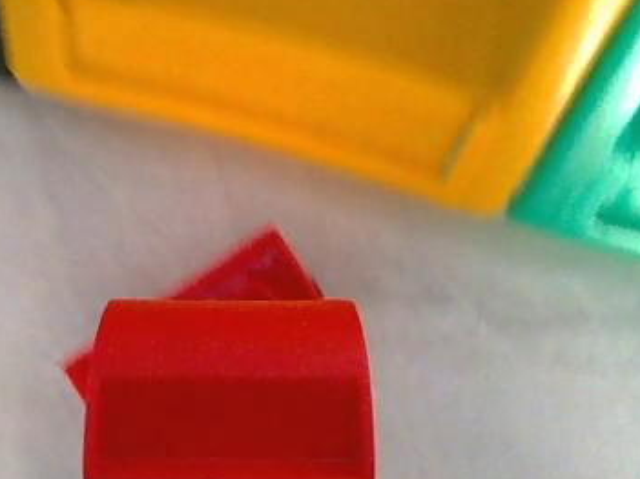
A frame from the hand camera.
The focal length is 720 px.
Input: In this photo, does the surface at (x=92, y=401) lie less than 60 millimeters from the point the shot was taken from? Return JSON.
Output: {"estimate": false}
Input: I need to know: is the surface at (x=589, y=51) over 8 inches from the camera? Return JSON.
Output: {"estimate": false}
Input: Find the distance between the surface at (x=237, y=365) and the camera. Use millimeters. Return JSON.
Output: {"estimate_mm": 78}
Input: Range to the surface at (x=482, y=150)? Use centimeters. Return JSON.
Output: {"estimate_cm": 15.8}
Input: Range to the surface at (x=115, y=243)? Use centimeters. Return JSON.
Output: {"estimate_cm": 19.7}
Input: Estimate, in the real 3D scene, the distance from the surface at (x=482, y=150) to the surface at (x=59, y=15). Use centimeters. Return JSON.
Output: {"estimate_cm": 9.6}
